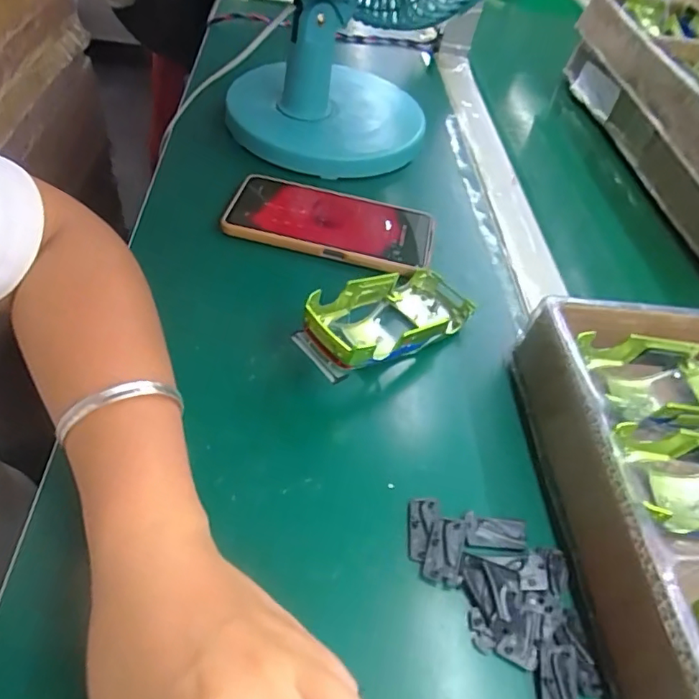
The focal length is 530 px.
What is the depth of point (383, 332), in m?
0.33
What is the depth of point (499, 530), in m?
0.28
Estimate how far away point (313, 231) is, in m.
0.42
